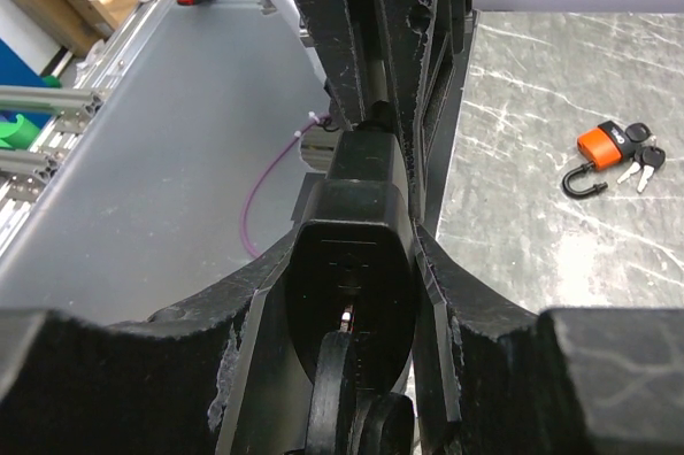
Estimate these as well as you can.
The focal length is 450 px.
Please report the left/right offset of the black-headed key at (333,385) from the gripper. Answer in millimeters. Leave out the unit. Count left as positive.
+1
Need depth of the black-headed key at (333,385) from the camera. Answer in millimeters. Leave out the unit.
74
